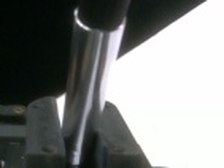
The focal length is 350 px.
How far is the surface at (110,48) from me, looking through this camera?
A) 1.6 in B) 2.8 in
B
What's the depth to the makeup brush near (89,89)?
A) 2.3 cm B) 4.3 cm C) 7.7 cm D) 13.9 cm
C
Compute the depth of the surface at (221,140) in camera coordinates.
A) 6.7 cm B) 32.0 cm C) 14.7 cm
B
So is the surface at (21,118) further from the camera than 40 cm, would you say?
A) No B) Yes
A
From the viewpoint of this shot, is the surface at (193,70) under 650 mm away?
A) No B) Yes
B
